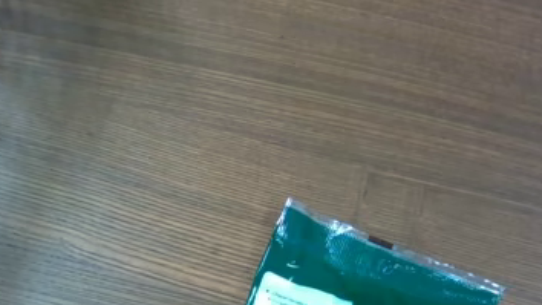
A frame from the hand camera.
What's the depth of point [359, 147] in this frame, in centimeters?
32.4 cm, roughly.

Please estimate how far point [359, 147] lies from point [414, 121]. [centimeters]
Close to 4.1 cm.

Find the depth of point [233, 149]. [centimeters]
Maybe 31.0 cm.

